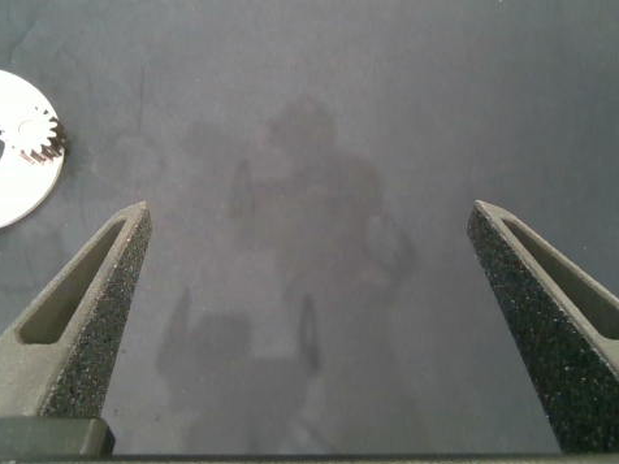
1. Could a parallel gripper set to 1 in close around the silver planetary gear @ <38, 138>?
Nope
